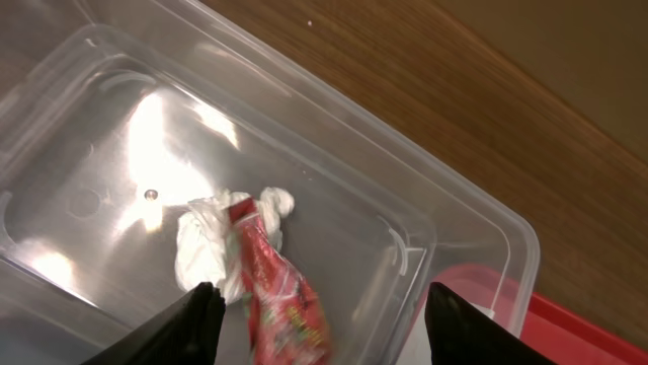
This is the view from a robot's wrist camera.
To push the white tissue ball near (208, 248) off the farther of the photo's left and right edges, which side of it do I poke, right or left?
(A) left
(B) right
A
If a vertical line through the gripper splits the frame and I delete the piece holding the white tissue ball near (208, 248), is it the left or right piece that gets deleted?
(A) right
(B) left
B
